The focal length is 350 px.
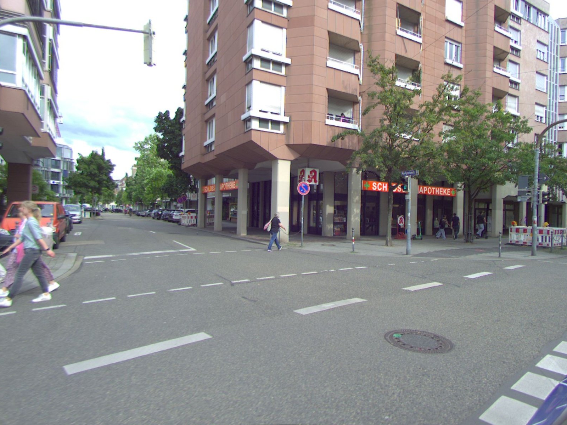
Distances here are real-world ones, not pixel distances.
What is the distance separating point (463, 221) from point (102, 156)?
4716 centimetres

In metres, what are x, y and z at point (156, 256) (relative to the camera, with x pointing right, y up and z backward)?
(-4.19, -1.40, -11.70)

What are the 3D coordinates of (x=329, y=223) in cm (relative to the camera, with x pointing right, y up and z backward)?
(306, -68, -2311)

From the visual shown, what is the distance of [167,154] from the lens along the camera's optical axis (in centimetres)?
3804

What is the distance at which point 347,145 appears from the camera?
19.0 meters

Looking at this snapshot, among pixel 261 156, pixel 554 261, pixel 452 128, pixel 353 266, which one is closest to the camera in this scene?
pixel 353 266

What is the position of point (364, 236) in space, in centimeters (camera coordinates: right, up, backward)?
(531, -151, -2313)

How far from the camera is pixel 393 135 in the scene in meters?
16.7

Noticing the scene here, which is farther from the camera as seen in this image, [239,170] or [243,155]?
[239,170]

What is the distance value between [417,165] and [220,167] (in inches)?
575

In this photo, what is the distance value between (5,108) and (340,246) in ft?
47.8

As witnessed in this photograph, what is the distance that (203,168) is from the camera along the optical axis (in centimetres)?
2821

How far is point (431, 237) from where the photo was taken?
23537 mm

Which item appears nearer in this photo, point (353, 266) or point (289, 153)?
point (353, 266)

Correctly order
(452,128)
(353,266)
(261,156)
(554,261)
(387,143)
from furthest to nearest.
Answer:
(452,128) → (261,156) → (387,143) → (554,261) → (353,266)

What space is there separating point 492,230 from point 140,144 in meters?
51.4

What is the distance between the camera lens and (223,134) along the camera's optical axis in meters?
21.2

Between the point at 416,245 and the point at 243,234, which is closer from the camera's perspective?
the point at 416,245

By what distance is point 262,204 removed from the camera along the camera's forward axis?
31.9 meters

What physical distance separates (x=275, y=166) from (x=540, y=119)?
26861mm

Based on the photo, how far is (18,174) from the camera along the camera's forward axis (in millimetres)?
24748

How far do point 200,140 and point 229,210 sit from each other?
68.9ft

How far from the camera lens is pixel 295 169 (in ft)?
83.7
